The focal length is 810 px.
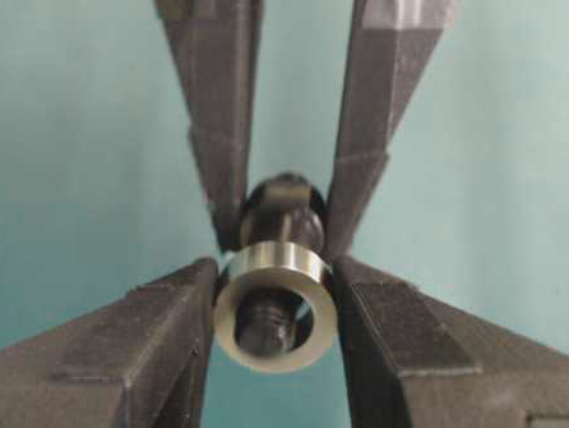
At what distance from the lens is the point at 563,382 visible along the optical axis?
0.078 metres

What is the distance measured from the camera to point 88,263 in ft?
0.749

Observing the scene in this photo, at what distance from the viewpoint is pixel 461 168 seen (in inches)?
10.41

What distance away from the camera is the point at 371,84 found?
0.131 m

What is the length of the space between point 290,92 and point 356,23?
14.2cm

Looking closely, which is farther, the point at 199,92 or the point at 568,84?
the point at 568,84

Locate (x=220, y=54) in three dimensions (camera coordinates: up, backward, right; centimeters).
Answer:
(2.6, -13.1, -1.0)

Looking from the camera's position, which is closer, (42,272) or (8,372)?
(8,372)

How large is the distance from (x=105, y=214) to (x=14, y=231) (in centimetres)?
2.6

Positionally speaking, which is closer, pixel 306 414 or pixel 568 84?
pixel 306 414

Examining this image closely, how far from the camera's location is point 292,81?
0.273 meters

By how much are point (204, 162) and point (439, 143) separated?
0.148 metres

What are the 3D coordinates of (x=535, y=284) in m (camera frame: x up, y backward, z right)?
(-0.021, -0.243, 0.076)

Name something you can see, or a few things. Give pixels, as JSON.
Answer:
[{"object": "washer", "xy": [274, 311]}]

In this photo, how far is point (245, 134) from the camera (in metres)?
0.137

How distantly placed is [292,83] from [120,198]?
7.2 cm

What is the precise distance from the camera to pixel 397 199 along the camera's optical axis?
0.254 metres

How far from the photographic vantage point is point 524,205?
0.259 metres
